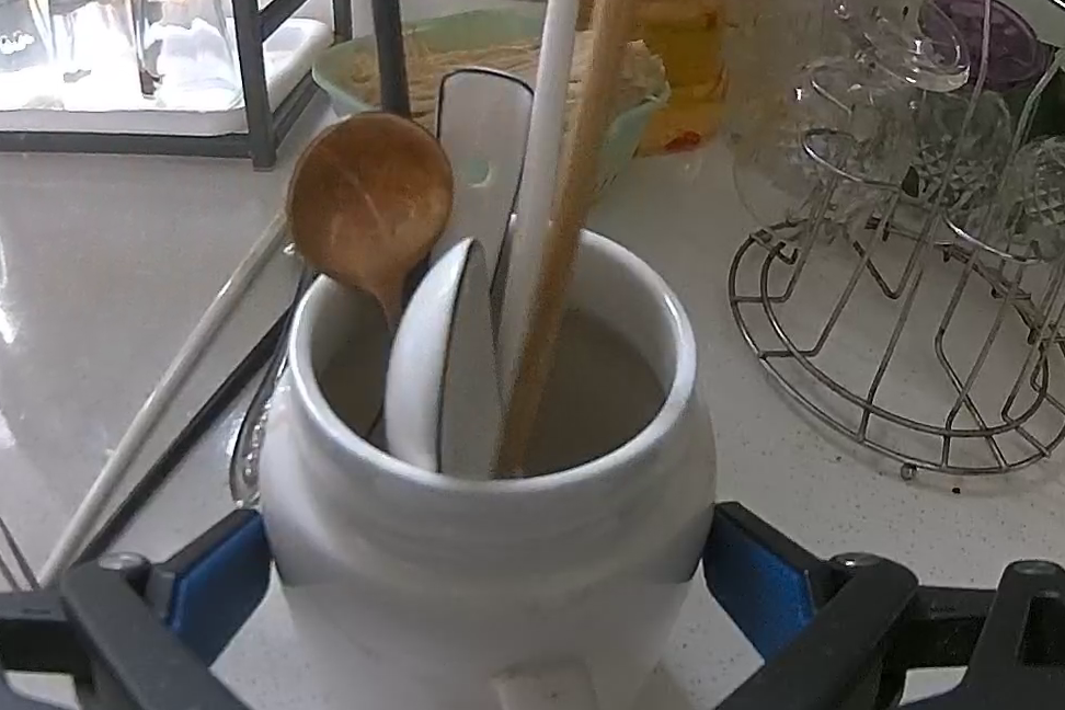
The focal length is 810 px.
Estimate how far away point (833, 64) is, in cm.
29.7
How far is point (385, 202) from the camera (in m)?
0.121
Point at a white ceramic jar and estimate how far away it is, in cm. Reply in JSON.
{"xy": [455, 610], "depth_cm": 10.2}
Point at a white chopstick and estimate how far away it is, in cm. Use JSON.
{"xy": [77, 531], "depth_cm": 23.8}
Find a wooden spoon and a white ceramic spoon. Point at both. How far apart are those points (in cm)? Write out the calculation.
Wooden spoon: pixel (369, 191), depth: about 12.0 cm
White ceramic spoon: pixel (443, 378), depth: about 10.5 cm
Offset in the image plane: about 3.0 cm
Depth offset = 12.0 - 10.5 = 1.5 cm
Total distance = sqrt(offset in the image plane^2 + depth offset^2) = sqrt(3.0^2 + 1.5^2) = 3.4 cm
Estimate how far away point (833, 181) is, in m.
0.308
